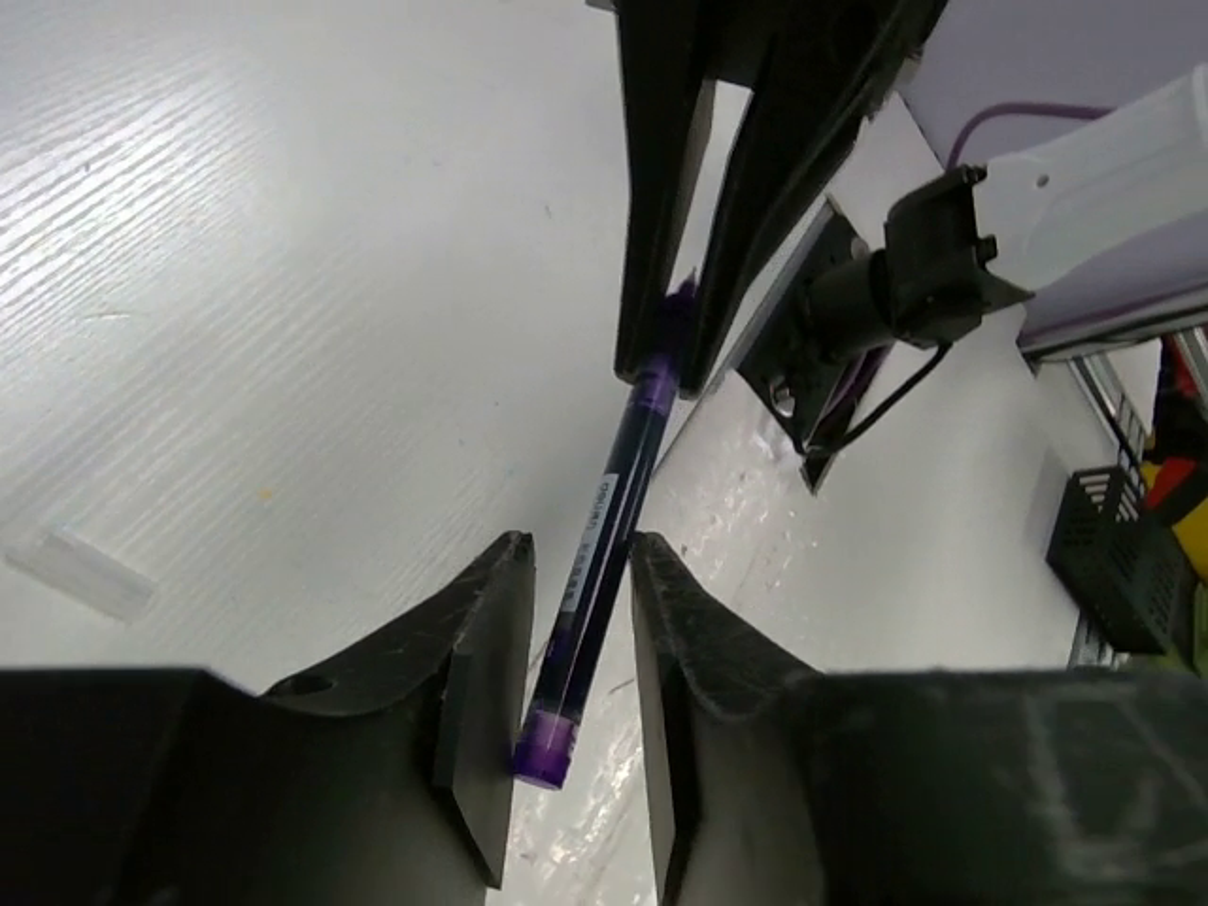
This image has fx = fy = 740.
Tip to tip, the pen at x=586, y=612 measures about 4.0 in.
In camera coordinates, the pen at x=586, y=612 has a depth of 5.2 in.
